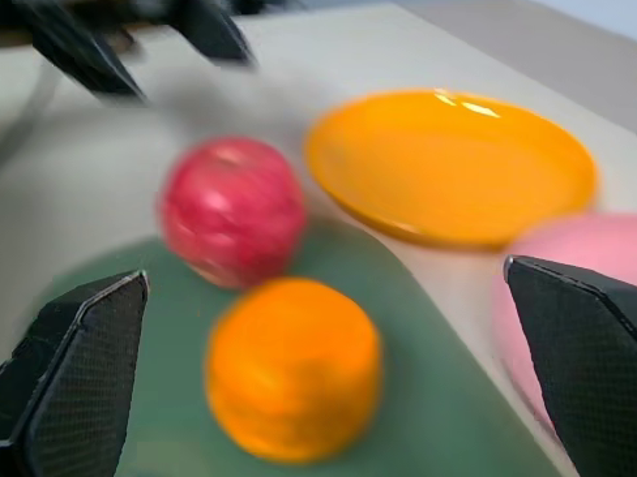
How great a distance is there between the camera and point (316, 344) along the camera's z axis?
7.46 inches

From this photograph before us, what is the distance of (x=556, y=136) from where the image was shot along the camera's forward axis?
412mm

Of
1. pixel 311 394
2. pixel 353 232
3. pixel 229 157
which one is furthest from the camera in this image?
pixel 353 232

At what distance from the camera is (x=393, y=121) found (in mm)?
445

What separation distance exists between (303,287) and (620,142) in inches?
14.37

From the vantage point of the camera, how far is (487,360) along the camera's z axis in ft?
0.835

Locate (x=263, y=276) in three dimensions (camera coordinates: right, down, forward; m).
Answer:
(-0.028, 0.020, 0.261)

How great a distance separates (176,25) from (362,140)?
186 millimetres

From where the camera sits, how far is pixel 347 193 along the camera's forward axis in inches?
14.10

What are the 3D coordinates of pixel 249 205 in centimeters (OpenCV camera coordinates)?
(-3.3, -1.6, 24.2)

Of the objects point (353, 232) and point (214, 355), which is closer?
point (214, 355)

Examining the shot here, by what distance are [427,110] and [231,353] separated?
1.090 feet

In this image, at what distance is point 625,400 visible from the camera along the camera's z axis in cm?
7.1

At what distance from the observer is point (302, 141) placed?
16.91 inches

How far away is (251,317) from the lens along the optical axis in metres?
0.197

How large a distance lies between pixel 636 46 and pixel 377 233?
1.682 ft

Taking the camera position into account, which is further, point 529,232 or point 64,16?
point 529,232

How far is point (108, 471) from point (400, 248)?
0.260 metres

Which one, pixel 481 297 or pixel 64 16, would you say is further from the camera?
pixel 481 297

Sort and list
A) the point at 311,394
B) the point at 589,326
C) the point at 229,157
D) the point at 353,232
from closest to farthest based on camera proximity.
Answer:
the point at 589,326, the point at 311,394, the point at 229,157, the point at 353,232

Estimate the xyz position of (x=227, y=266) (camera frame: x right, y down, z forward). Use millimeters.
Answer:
(-44, 14, 249)

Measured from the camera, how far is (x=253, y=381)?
178 mm

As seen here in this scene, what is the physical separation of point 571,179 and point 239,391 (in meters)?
0.307
